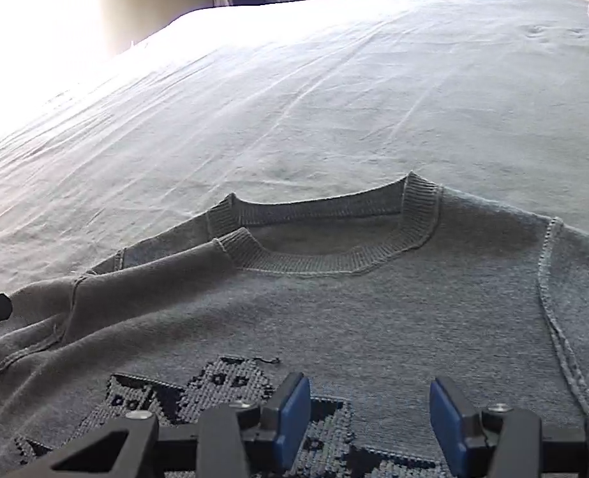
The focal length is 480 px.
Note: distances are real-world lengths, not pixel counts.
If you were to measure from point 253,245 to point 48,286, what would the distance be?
0.187m

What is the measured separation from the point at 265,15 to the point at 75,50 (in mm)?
1126

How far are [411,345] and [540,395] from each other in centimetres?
8.1

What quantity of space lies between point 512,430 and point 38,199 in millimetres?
701

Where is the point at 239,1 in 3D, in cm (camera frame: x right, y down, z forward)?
(-34.7, -133.3, 243.2)

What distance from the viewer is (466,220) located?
0.316 m

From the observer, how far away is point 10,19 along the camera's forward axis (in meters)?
1.585

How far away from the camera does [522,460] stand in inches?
2.60

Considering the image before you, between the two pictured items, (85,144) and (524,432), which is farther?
(85,144)

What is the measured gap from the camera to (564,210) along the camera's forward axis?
319 millimetres

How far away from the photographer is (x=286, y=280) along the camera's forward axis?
1.102 feet

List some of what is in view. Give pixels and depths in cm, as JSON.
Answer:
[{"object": "grey sweater", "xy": [364, 306], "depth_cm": 29.7}, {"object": "bed", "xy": [364, 102], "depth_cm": 57.6}]

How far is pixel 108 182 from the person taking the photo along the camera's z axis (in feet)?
1.946

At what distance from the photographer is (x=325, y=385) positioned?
0.256 m

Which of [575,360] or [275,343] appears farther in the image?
[275,343]

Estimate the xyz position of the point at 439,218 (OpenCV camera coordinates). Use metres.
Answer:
(0.102, -0.015, 0.327)

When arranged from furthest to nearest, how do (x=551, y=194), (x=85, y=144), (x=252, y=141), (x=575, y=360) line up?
(x=85, y=144) > (x=252, y=141) > (x=551, y=194) > (x=575, y=360)

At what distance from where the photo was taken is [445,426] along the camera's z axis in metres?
0.099
